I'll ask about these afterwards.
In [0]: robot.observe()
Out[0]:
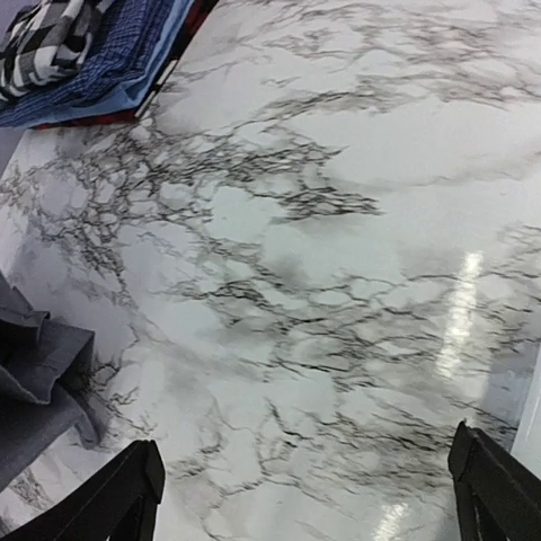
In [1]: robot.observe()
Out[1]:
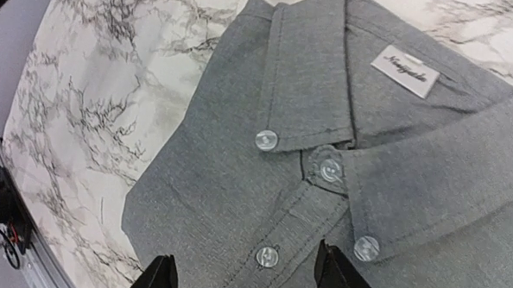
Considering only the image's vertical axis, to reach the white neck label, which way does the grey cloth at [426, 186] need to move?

up

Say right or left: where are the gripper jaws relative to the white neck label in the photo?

left

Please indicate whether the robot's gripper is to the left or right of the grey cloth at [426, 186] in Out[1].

left

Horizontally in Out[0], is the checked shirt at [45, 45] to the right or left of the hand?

left

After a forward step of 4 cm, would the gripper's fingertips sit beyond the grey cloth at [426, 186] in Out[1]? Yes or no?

yes

